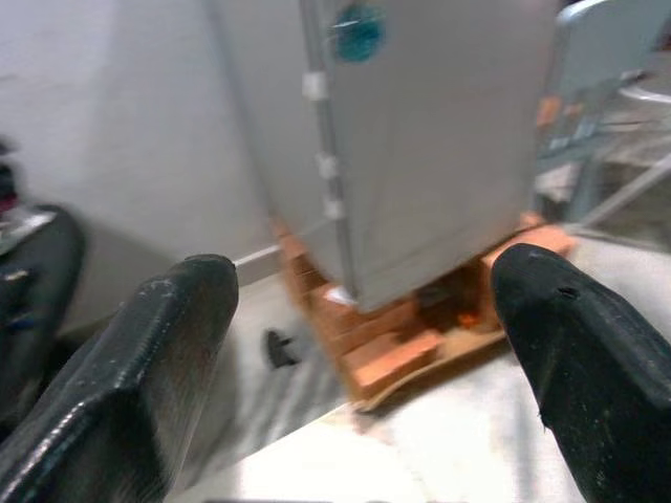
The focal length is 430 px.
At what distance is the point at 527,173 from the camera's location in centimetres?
84.9

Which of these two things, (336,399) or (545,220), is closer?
(336,399)

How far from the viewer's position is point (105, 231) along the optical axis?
938mm

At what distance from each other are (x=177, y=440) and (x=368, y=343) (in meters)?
0.857

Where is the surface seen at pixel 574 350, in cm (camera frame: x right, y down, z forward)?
(3.9, 1.7, 7.0)

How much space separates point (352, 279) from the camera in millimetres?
751

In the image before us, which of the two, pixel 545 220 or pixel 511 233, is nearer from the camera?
pixel 511 233

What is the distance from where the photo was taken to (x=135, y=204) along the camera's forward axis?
0.942 m

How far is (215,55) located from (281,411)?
29.63 inches

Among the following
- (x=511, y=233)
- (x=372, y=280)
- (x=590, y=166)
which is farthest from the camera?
(x=590, y=166)

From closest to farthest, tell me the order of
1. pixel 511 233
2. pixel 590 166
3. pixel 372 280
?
pixel 372 280, pixel 511 233, pixel 590 166

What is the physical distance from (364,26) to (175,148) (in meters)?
0.581

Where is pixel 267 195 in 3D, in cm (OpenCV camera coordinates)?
(-17.5, -13.6, 105.2)

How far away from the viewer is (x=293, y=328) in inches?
41.51

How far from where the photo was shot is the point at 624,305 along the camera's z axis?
0.067m

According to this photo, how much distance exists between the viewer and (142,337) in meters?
0.062

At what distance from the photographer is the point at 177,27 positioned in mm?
839

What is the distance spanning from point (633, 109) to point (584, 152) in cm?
14.2

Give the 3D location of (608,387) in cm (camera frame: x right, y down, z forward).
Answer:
(4.0, 2.0, 6.4)

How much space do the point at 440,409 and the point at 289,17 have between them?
735mm

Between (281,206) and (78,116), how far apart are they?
437 millimetres

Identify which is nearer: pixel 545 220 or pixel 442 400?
pixel 442 400

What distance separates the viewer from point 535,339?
82mm
